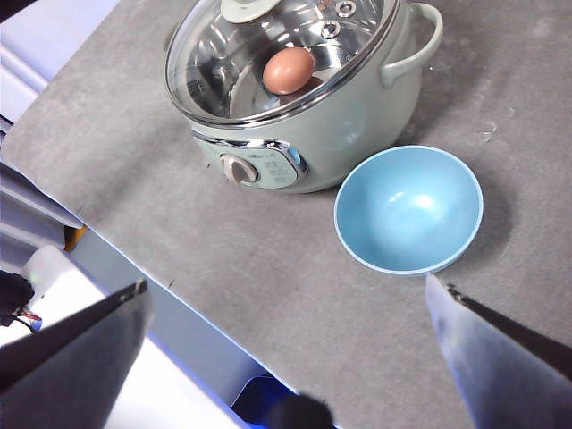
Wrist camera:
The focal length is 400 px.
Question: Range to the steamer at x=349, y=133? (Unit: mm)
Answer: Depth: 352 millimeters.

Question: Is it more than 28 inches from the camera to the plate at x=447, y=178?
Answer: No.

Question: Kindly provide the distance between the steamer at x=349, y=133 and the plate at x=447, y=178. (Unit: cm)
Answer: 9.2 centimeters

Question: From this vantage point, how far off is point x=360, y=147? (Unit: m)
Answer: The camera is 0.371 meters from point x=360, y=147.

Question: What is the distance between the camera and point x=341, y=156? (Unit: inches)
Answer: About 14.5 inches from the camera.

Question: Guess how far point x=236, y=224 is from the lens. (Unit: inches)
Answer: About 18.2 inches from the camera.

